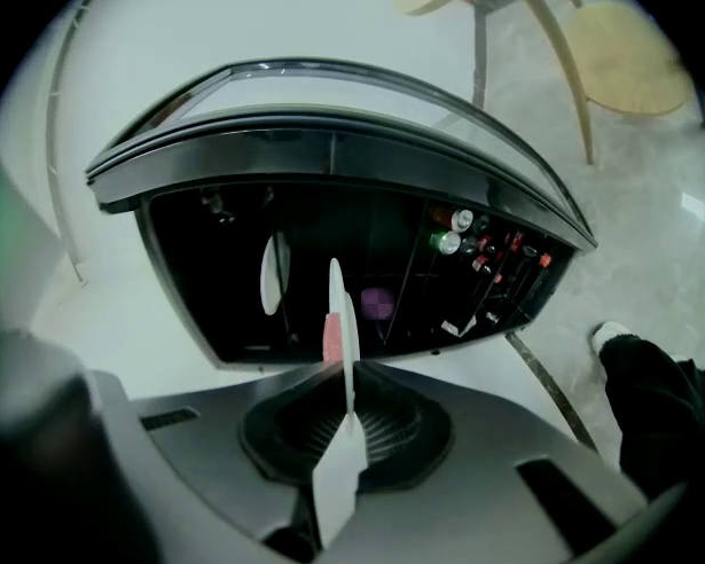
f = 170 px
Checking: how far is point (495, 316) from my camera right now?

48.3 centimetres

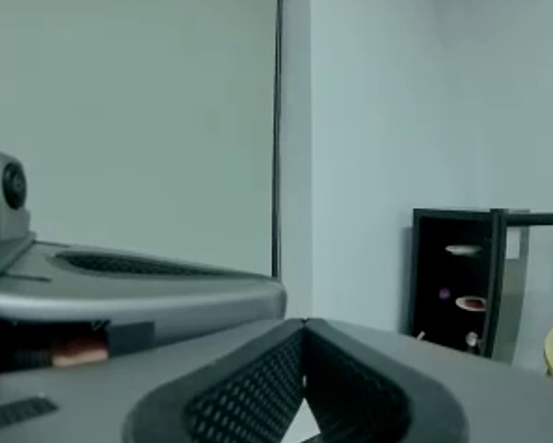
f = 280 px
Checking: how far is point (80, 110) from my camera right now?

82.9 centimetres

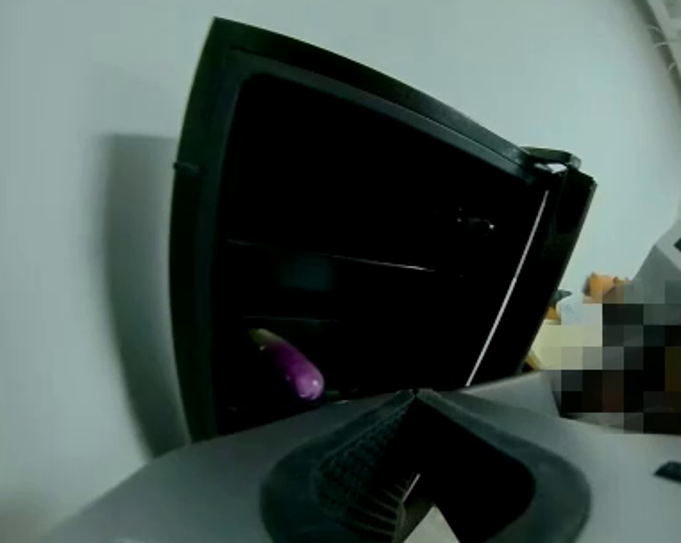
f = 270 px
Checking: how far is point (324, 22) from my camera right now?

60.2 centimetres

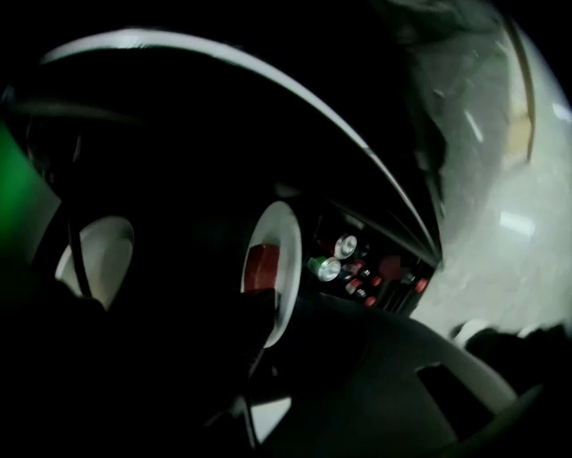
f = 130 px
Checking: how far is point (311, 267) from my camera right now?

29.7 centimetres

